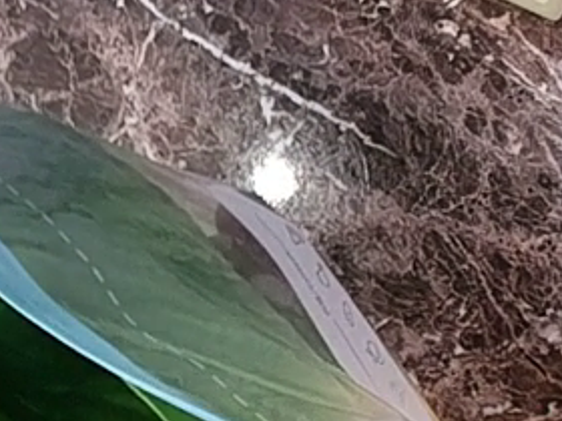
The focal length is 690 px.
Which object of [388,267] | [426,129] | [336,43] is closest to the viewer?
[388,267]

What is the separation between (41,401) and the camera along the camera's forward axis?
0.456ft

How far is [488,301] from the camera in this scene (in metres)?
0.365

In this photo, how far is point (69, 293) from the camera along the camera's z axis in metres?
0.128

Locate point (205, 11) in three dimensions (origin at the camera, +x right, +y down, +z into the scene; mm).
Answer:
(-51, -141, 471)

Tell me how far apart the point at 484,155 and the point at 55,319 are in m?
0.325

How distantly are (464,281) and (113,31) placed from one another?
0.982 feet

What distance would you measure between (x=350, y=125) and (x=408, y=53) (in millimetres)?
64

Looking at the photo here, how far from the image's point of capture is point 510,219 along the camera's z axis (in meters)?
0.380

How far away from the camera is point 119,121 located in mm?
447

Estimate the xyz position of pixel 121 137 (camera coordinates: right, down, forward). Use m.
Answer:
(-0.105, -0.048, 0.441)

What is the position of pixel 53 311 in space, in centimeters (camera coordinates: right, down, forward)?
(-4.1, 1.9, 12.0)

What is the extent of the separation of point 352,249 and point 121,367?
28.2 cm

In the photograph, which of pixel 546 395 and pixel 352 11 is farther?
pixel 352 11

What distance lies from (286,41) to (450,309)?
205 millimetres

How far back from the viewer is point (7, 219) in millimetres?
139

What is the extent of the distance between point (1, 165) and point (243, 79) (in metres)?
0.298

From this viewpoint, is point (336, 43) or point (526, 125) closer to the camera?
point (526, 125)

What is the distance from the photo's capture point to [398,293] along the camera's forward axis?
375mm

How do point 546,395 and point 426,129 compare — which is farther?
point 426,129

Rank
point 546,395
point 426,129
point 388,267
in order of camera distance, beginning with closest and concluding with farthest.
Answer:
point 546,395 < point 388,267 < point 426,129

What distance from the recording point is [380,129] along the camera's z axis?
16.29 inches

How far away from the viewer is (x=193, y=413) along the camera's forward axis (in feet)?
0.396
